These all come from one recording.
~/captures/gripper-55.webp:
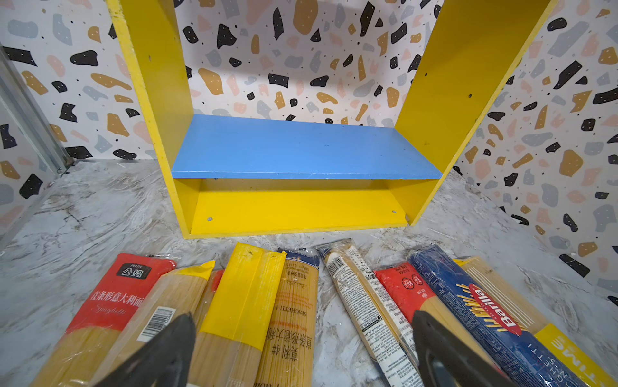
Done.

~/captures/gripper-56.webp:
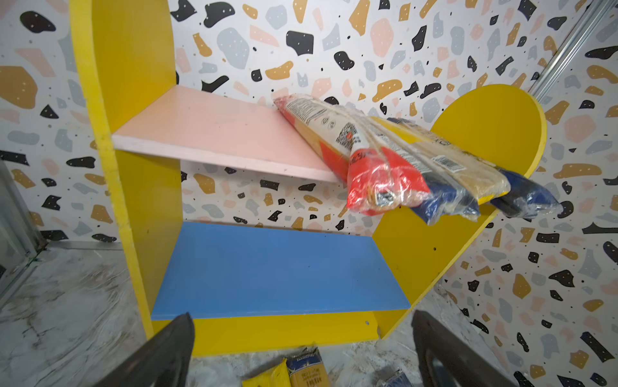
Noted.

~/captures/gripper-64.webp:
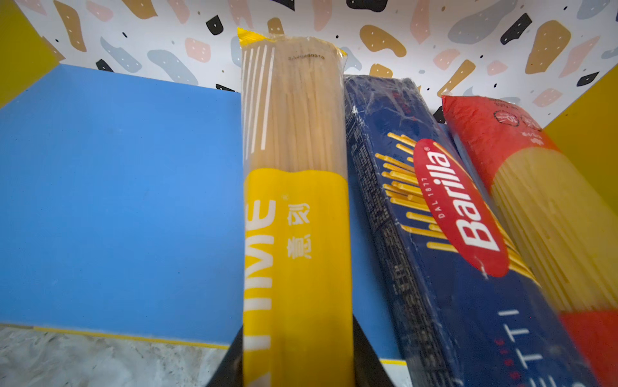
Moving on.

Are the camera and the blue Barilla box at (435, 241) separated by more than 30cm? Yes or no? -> no
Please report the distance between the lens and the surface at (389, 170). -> Somewhere near 13.8cm.
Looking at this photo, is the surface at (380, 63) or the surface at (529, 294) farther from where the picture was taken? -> That's the surface at (380, 63).
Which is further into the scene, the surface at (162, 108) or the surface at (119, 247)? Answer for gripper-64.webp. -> It would be the surface at (162, 108).
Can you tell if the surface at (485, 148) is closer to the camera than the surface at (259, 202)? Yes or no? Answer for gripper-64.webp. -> no
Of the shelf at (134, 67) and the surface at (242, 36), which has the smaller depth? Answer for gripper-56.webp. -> The shelf at (134, 67) is nearer.
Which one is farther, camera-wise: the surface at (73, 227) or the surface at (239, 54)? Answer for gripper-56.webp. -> I'd go with the surface at (73, 227).
